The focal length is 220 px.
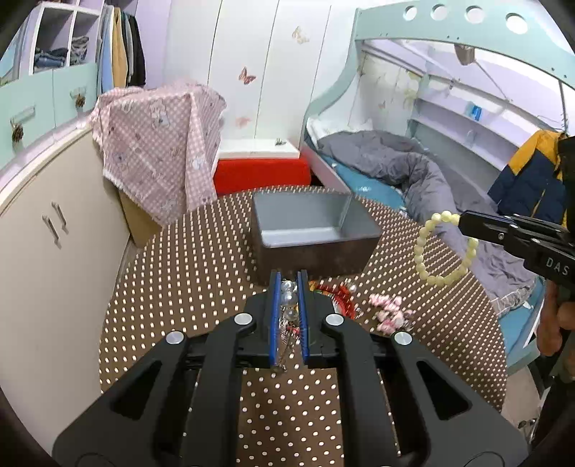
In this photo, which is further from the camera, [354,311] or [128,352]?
[354,311]

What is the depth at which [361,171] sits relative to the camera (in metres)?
1.261

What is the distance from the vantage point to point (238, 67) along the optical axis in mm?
1254

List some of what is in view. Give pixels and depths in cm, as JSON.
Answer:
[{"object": "dotted tablecloth", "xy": [180, 287], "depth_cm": 22.2}]

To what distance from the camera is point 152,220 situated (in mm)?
995

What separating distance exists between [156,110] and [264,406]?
98.3 centimetres

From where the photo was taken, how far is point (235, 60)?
1212 mm

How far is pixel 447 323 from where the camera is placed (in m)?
0.221

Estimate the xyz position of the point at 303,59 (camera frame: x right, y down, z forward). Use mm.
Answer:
(105, -1207, 1325)

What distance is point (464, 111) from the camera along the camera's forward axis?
1.215 meters

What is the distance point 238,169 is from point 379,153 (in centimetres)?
91.8

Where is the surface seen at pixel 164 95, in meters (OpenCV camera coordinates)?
(-0.516, -0.528, 0.702)

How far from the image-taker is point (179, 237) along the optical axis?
0.930 feet

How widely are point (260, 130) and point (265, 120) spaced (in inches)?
3.27

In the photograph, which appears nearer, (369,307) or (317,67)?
(369,307)

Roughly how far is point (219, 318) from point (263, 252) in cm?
8.4

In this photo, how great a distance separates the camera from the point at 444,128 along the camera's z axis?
58.69 inches

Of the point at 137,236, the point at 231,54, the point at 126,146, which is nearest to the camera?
the point at 126,146
